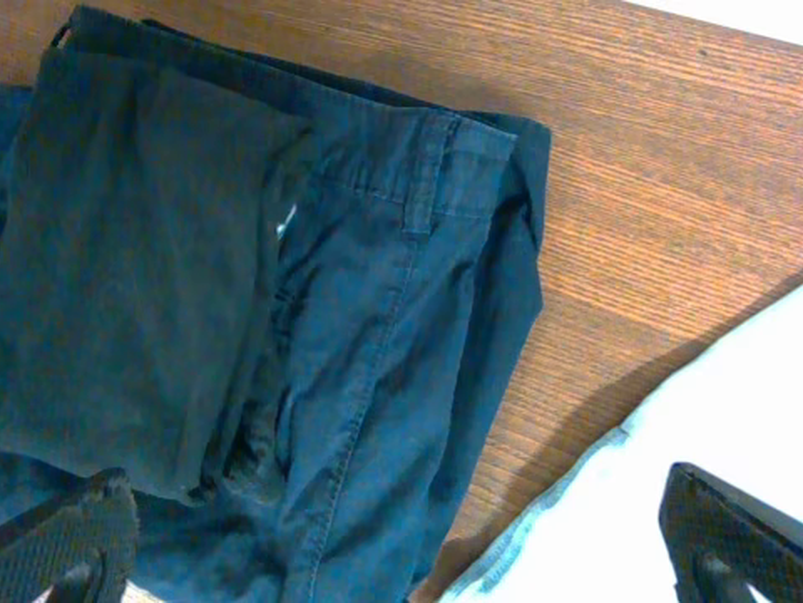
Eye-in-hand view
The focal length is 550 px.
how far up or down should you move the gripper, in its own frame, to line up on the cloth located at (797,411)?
down: 0.075 m
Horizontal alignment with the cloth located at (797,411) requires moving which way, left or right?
right
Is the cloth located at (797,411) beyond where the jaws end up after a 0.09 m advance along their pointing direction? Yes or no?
yes
